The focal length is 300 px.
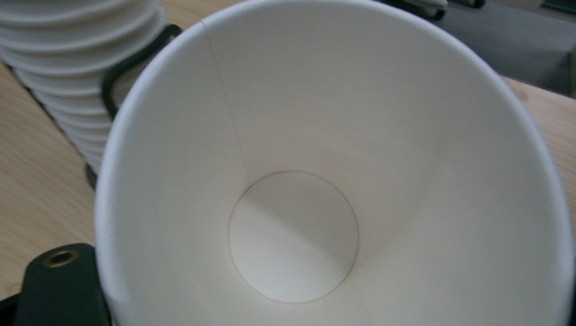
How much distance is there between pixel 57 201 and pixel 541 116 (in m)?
0.487

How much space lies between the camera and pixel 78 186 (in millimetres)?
252

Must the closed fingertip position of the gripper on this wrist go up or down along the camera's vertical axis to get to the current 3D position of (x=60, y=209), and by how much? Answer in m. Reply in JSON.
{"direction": "down", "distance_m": 0.032}

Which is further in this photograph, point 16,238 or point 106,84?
point 16,238

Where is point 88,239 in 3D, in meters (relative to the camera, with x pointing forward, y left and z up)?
(0.224, 0.152, -0.059)

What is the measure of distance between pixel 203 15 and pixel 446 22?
1631mm

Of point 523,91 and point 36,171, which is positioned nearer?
point 36,171

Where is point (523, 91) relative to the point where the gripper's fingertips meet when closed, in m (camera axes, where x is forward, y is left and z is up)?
(0.236, -0.272, 0.091)

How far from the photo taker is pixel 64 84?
150 millimetres

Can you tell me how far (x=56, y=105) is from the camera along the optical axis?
16.2cm

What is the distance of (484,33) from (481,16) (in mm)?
183

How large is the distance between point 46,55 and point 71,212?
0.149 meters

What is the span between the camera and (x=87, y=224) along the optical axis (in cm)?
23.2

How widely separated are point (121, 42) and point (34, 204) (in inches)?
7.09

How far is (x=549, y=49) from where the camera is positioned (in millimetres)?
1494

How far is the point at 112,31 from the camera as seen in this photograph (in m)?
0.142

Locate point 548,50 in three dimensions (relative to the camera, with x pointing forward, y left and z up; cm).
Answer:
(148.2, -131.6, 56.4)

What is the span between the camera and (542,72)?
1.377 meters

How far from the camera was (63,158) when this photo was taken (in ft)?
0.882

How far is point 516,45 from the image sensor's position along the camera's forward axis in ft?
4.912

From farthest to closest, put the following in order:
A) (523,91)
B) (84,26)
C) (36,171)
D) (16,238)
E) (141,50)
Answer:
(523,91)
(36,171)
(16,238)
(141,50)
(84,26)

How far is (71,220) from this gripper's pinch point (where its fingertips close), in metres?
0.221

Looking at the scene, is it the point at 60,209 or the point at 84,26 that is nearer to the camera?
the point at 84,26

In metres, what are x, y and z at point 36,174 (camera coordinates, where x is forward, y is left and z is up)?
(0.256, 0.220, -0.010)

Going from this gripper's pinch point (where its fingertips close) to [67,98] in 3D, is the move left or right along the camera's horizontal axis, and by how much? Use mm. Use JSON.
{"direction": "left", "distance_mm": 126}

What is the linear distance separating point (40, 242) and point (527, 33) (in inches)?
84.29

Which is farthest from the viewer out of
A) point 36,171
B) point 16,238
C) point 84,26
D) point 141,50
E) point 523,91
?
point 523,91
